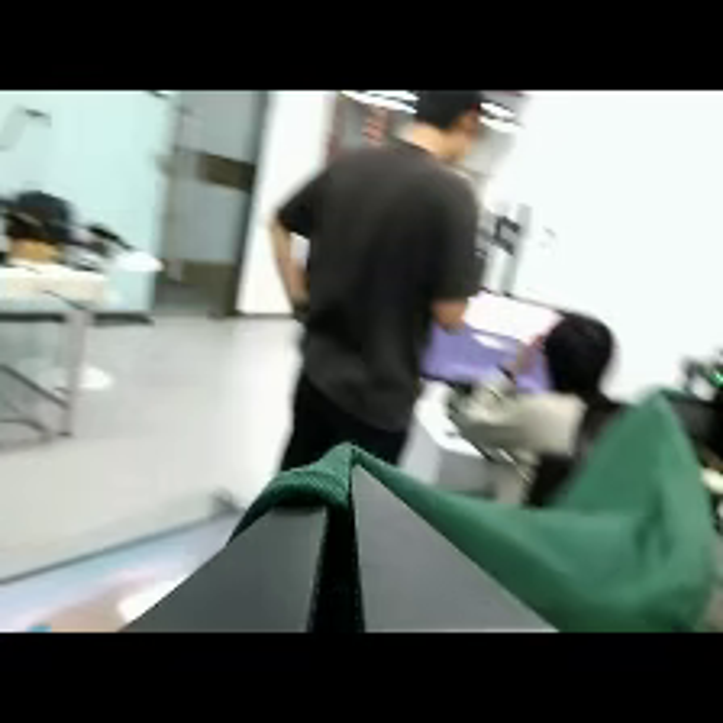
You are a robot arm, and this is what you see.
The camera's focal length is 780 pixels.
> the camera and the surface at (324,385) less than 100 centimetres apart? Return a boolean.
false
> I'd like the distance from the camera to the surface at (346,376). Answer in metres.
1.583 metres
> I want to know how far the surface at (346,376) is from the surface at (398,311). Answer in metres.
0.175 metres
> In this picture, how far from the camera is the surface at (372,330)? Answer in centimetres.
153.3 centimetres
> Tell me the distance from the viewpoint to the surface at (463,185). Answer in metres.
1.458 metres
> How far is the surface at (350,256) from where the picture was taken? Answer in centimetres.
151.5 centimetres
